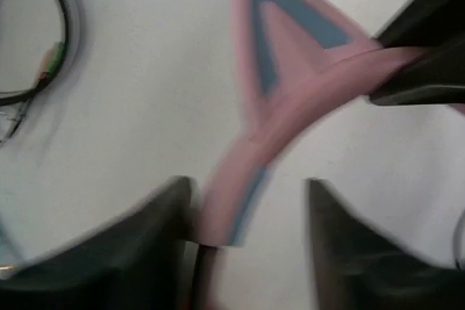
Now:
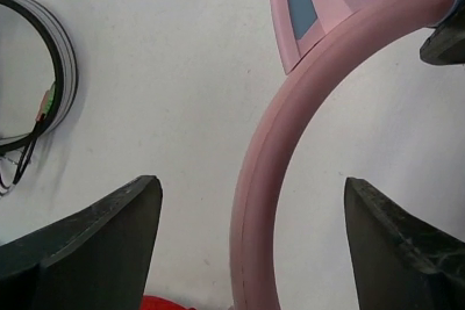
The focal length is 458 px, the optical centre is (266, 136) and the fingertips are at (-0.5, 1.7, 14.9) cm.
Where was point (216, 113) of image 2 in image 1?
[218, 93]
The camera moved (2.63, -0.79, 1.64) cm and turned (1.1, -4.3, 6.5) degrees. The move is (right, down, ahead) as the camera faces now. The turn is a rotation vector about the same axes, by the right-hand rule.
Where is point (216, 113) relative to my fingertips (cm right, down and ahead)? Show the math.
Match in image 1: (218, 93)
Lens distortion: small
Corrected for the turn = (218, 93) rotated by (-1.1, 4.3, -6.5) degrees = (248, 106)
Disparity in x = 248 - 216 = 32 px
Pixels from centre = 248 - 266 = -18 px
Depth = (focal length * move right - pixels from centre * move ahead) / disparity = (458 * 2.63 - (-18) * 1.64) / 32 = (1204.54 - (-29.52)) / 32 = 1234.06 / 32 = 38.6 cm
Right of the camera = (x - centre x) * depth / focal length = (216 - 266) * 38.6 / 458 = -4.2 cm
Down from the camera = (y - centre y) * depth / focal length = (113 - 136) * 38.6 / 458 = -1.9 cm
From the fingertips = (right, down, depth) - fingertips = (-4.2, -1.9, 38.6) - (-0.5, 1.7, 14.9) = (-3.7, -3.6, 23.7) cm
Between the fingers? no
